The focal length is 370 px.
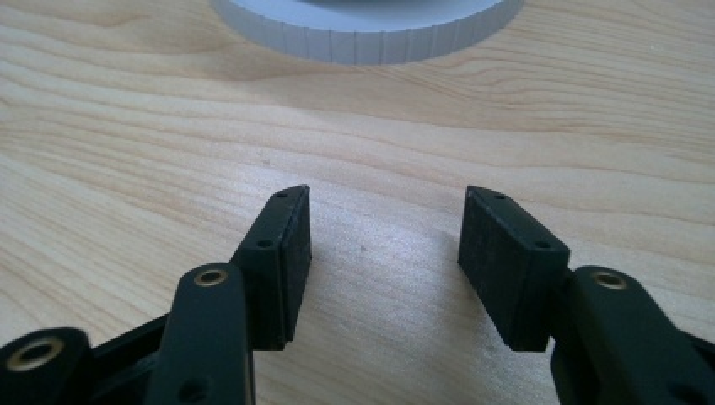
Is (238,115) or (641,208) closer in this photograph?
(641,208)

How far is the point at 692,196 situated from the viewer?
0.119 meters

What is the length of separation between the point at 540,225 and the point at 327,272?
0.193ft

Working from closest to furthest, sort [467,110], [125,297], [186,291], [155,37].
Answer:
[186,291] < [125,297] < [467,110] < [155,37]

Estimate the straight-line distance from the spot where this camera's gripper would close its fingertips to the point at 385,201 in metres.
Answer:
0.009

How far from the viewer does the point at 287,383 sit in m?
0.093

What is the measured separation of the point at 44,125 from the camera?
0.451 feet

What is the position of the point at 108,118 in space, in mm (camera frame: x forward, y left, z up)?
(139, 95, 32)

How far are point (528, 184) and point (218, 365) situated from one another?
0.357 ft

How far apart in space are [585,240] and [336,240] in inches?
3.00

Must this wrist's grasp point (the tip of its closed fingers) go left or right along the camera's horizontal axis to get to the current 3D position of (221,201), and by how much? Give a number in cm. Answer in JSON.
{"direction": "left", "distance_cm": 5.3}

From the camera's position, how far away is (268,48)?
0.157 metres

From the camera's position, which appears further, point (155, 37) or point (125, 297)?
point (155, 37)

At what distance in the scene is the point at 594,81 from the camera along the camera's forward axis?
0.145 metres

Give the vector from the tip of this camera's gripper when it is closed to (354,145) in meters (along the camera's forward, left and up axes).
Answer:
(0.018, 0.010, 0.026)

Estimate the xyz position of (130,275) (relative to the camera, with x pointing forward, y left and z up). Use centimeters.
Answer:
(10.8, 6.7, -2.2)

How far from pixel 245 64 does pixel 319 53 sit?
3.2 centimetres

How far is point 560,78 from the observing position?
146 mm

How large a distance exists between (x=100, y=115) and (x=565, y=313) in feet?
0.536

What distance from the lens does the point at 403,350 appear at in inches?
3.80

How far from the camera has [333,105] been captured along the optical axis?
0.460 ft

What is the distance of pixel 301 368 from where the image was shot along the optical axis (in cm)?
9.5

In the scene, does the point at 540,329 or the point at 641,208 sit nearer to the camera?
the point at 540,329

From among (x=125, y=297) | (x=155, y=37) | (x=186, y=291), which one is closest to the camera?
(x=186, y=291)

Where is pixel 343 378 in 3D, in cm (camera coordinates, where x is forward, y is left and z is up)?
(9.3, 0.3, -4.5)

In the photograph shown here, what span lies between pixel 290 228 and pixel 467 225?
0.044m

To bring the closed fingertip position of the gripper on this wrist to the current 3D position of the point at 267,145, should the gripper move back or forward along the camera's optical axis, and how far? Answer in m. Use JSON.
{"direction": "forward", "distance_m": 0.018}
